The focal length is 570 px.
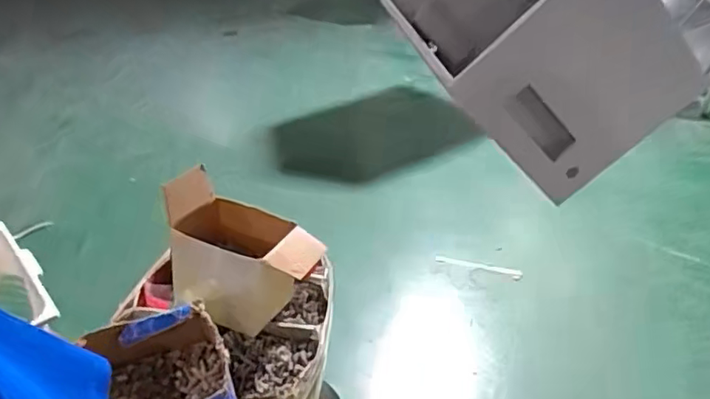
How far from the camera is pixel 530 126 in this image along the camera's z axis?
2.757 ft

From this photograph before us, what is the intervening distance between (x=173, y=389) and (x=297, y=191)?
1.24 m

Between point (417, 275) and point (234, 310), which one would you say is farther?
point (417, 275)

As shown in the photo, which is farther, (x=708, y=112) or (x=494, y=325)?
(x=708, y=112)

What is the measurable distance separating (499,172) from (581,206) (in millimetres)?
267

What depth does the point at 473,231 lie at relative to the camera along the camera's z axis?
168.7 centimetres

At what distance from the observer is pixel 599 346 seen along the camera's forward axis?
4.512 ft

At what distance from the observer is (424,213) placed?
1.75 meters

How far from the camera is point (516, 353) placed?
1379mm

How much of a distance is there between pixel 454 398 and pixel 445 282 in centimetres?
34.9

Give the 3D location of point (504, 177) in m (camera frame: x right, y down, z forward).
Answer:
(0.469, -0.070, 1.777)

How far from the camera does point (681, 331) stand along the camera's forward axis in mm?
1367

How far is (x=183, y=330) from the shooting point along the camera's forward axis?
0.68m

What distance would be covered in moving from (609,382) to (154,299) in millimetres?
1024

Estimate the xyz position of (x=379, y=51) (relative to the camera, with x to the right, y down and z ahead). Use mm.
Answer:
(114, -686, 2622)

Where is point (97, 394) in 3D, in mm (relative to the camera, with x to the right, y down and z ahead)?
(-147, 111, 332)

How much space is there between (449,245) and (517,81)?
0.97 meters

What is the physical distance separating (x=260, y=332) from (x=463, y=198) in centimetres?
109.4

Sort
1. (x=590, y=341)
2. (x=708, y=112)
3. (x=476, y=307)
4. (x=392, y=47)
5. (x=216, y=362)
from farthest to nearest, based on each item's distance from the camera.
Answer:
(x=392, y=47) → (x=708, y=112) → (x=476, y=307) → (x=590, y=341) → (x=216, y=362)

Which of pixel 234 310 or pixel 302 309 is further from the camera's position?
pixel 302 309

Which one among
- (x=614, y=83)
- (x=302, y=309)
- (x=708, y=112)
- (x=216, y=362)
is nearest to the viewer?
(x=216, y=362)

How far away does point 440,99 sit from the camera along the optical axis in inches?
92.92

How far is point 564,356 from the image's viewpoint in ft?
4.48
